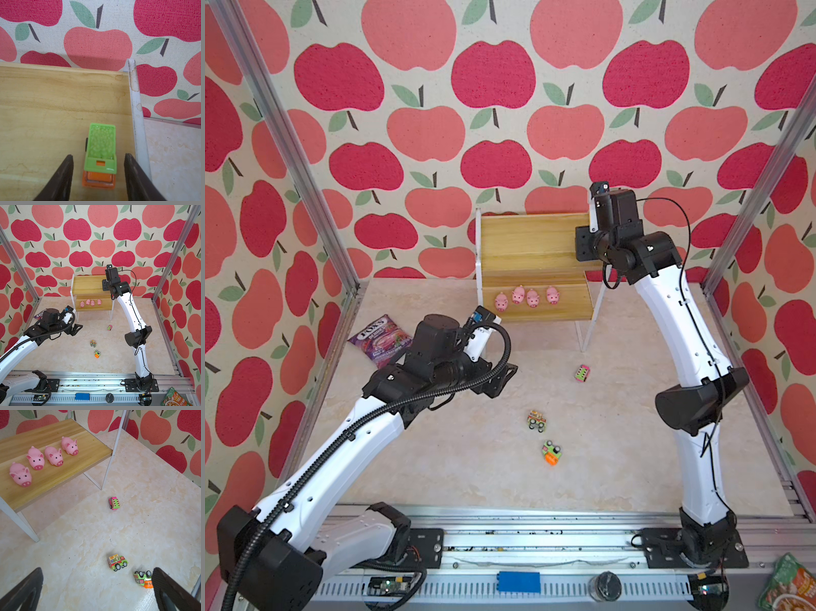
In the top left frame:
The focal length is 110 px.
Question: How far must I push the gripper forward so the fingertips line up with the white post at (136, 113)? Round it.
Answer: ~3 cm

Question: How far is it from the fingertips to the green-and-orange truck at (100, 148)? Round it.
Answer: ~1 cm

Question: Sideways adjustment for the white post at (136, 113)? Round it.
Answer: right by 4 cm

